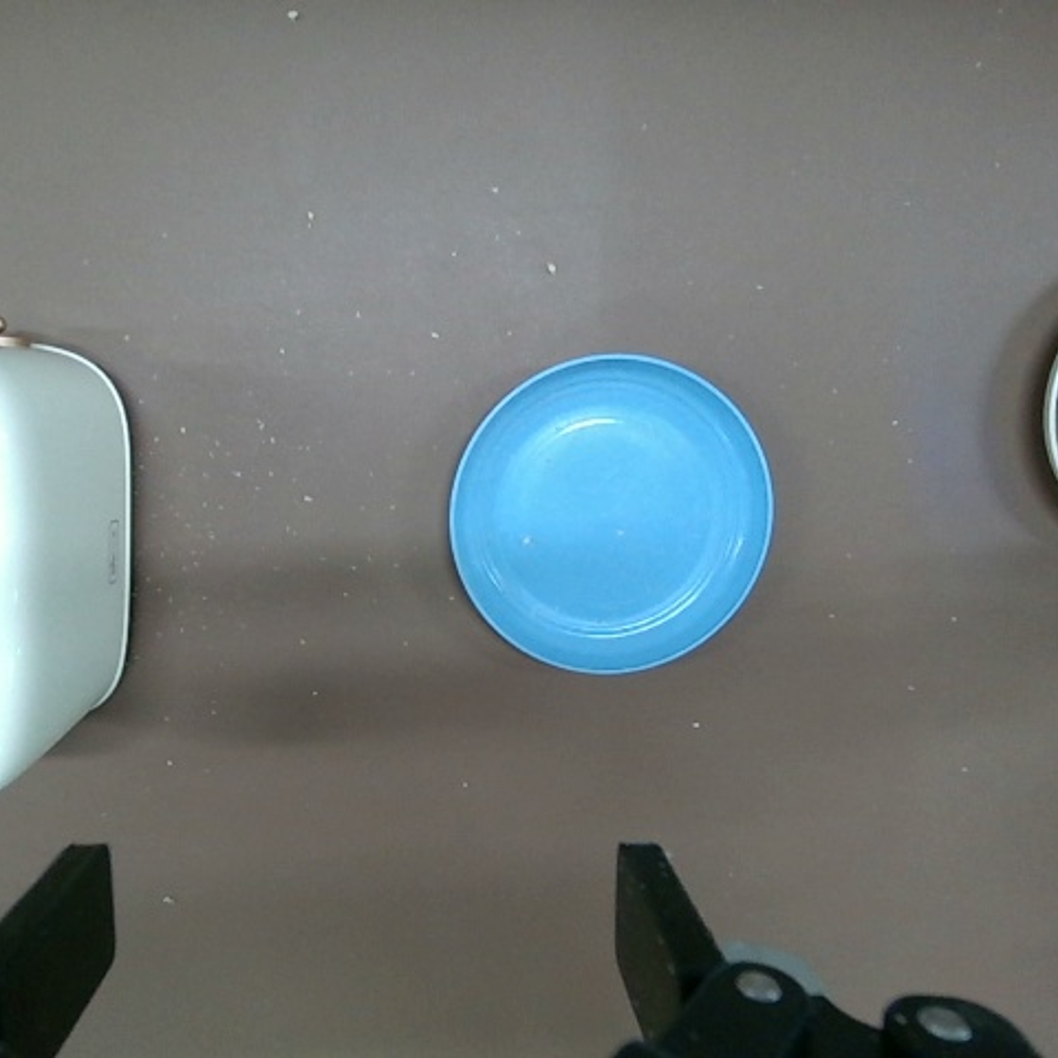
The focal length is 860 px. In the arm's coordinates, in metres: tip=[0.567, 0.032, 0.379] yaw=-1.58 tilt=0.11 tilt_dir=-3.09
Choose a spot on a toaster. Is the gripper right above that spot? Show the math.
Toaster: pixel (42, 552)
Spot straight below the gripper: (401, 518)
Gap right in the picture ~ -0.168 m
Gap up in the picture ~ 0.012 m, ignoring height (the point only appears below the landing spot because of the viewpoint)
Picture right, in the arm's axes = (cos(yaw), sin(yaw)) = (cos(-1.58), sin(-1.58)) = (-0.009, -1.000)
Picture up, in the arm's axes = (-sin(yaw), cos(yaw)) = (1.000, -0.009)
Move = gap right * picture right + gap up * picture up = -0.168 * (-0.009, -1.000) + 0.012 * (1.000, -0.009) = (0.014, 0.168) m
Goal = tip + move = (0.567, 0.032) + (0.014, 0.168) = (0.581, 0.200) m
Distance to move = sqrt(0.014**2 + 0.168**2) = 0.169 m
Lined up (within 0.02 m)? 0.169 >= 0.02, so no
